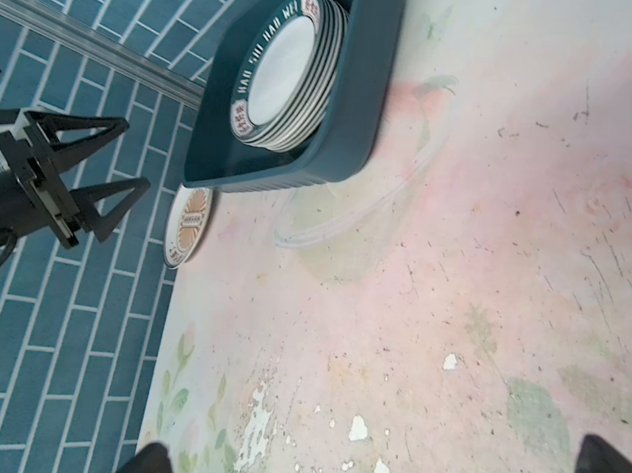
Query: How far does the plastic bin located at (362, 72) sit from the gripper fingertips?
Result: 34.1 centimetres.
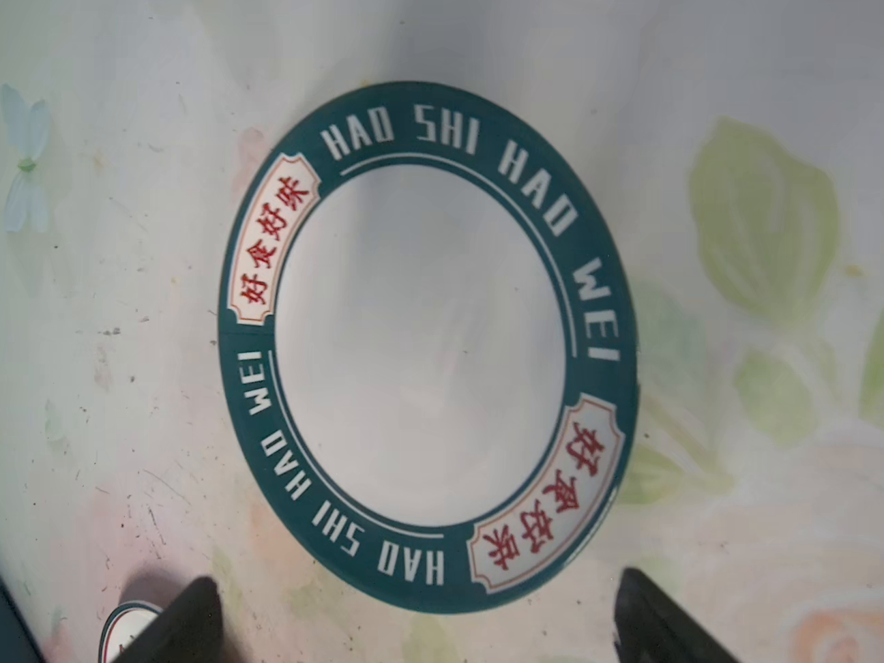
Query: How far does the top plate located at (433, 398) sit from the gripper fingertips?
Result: 9.1 centimetres.
